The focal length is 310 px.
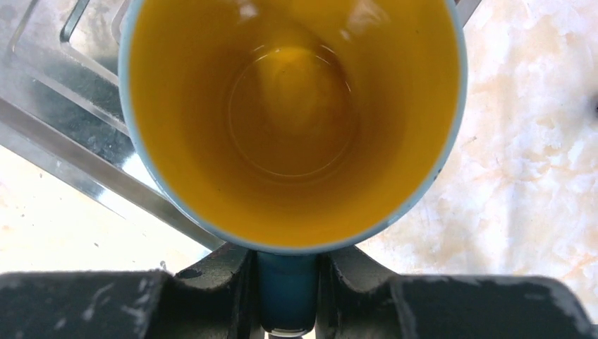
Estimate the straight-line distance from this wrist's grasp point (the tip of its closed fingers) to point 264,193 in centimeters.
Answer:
2.8

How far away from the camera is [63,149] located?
0.18m

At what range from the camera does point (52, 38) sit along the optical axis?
0.584 ft

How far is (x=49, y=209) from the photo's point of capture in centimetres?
19.0

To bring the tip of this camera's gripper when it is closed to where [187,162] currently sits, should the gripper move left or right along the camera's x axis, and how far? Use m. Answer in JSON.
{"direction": "left", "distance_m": 0.030}

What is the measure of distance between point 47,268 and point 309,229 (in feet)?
0.67

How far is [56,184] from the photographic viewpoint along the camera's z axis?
0.19m

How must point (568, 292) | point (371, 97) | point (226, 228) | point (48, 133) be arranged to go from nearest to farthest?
1. point (568, 292)
2. point (226, 228)
3. point (371, 97)
4. point (48, 133)

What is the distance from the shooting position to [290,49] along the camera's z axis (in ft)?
0.46

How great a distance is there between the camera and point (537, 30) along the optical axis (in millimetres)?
186

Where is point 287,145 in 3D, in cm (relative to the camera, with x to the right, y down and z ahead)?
(-0.6, -1.3, 15.0)

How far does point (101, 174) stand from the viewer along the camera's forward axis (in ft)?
0.60

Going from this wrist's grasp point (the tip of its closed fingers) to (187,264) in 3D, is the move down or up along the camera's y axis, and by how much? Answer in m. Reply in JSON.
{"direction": "down", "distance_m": 0.040}

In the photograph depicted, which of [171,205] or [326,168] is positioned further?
[171,205]

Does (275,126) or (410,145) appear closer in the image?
(410,145)

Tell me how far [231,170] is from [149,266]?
0.389ft

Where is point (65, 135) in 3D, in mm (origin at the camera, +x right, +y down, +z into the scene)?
(-142, -22, 183)

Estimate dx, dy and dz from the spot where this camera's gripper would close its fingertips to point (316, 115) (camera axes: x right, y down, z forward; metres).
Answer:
(0.013, -0.048, 0.000)

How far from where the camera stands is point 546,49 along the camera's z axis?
0.616ft

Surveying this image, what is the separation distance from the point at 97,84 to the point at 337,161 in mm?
151

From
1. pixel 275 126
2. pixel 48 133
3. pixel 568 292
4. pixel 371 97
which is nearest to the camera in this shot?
pixel 568 292

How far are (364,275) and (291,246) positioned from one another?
1.9cm

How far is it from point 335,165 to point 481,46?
0.13 m

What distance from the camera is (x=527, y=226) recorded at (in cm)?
20.0

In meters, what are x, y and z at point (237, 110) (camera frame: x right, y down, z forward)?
(-0.029, -0.029, 0.145)

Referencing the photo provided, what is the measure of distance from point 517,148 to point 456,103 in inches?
6.01

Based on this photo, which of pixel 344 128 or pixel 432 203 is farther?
pixel 432 203
